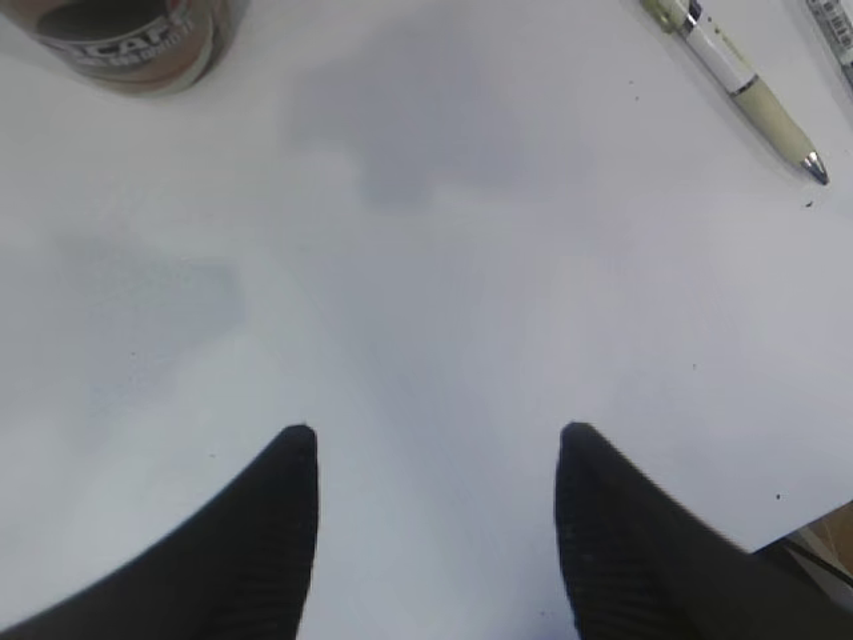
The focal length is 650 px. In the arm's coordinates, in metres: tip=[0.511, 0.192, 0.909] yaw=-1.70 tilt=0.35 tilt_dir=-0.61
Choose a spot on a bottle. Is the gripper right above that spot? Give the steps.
Bottle: pixel (140, 47)
Going straight down, the gripper lands at: (376, 358)
Offset right in the image ≈ -0.071 m
Offset up in the image ≈ 0.098 m
Image right, in the arm's axes = (cos(yaw), sin(yaw)) = (cos(-1.70), sin(-1.70)) = (-0.129, -0.992)
Image up, in the arm's axes = (-sin(yaw), cos(yaw)) = (0.992, -0.129)
Move = offset right × image right + offset up × image up = -0.071 × (-0.129, -0.992) + 0.098 × (0.992, -0.129) = (0.106, 0.058) m
Goal = tip + move = (0.511, 0.192) + (0.106, 0.058) = (0.617, 0.250) m
Distance to move = √(0.106² + 0.058²) = 0.121 m
Lined up (within 0.02 m)? 0.121 ≥ 0.02, so no
